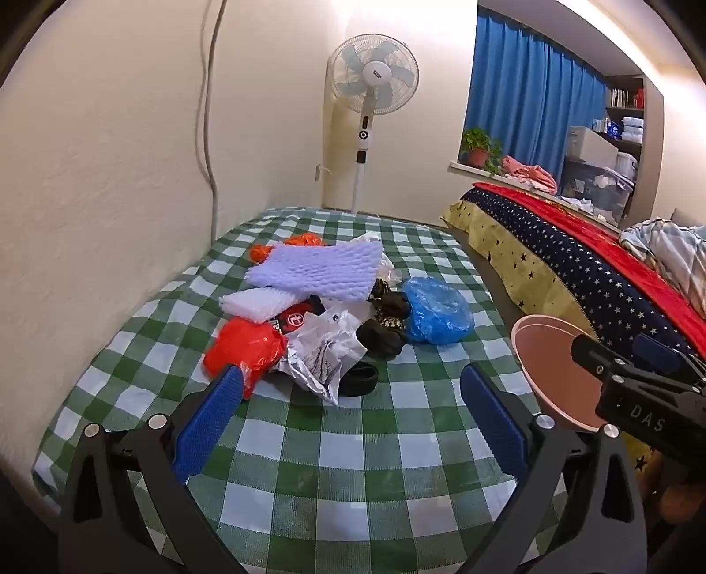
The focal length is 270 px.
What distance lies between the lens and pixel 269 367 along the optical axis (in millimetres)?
211

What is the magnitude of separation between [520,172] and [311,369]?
1969mm

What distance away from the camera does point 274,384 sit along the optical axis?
222mm

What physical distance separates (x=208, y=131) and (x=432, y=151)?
142.0 centimetres

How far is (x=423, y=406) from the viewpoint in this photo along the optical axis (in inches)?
8.61

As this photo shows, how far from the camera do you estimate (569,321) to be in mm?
417

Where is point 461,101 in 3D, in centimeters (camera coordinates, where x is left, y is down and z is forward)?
(-64.1, -111.0, 124.5)

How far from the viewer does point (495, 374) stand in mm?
251

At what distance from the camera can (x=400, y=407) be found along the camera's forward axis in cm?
21.7

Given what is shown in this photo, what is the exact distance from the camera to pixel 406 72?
968mm

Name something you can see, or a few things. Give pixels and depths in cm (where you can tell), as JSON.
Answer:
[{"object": "green checked table", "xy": [353, 442], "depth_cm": 18.5}, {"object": "cable", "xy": [206, 132]}, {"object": "standing fan", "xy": [373, 88], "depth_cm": 102.7}]

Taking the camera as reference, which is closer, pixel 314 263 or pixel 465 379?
pixel 465 379

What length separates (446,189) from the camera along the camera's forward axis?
1.55 m

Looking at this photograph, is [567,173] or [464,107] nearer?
[464,107]

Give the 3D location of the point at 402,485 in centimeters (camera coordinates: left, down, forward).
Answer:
(-3.5, 13.9, 15.4)

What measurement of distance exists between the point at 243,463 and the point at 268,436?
3.1cm

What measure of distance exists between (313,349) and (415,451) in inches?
4.60

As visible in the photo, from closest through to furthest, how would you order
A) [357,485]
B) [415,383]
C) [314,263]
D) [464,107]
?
1. [357,485]
2. [415,383]
3. [314,263]
4. [464,107]
